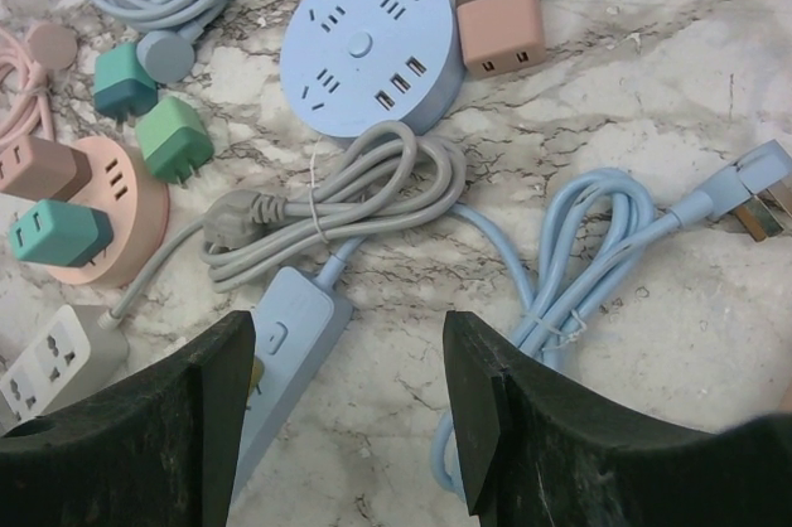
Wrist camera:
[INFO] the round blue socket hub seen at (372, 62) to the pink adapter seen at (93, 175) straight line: 8.7 in.
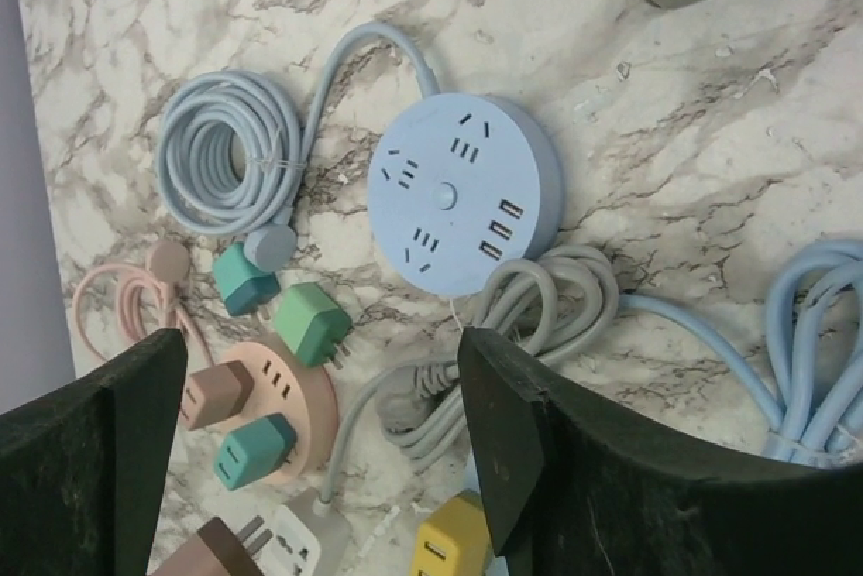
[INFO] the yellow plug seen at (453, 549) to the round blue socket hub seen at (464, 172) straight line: 7.4 in.
